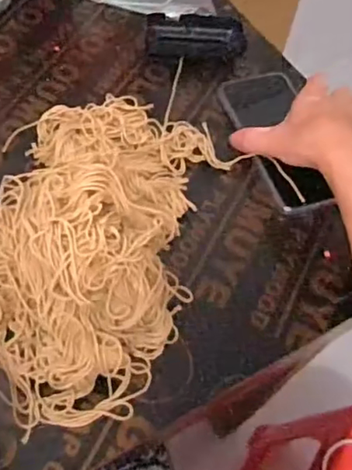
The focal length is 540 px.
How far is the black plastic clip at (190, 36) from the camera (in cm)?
60.9
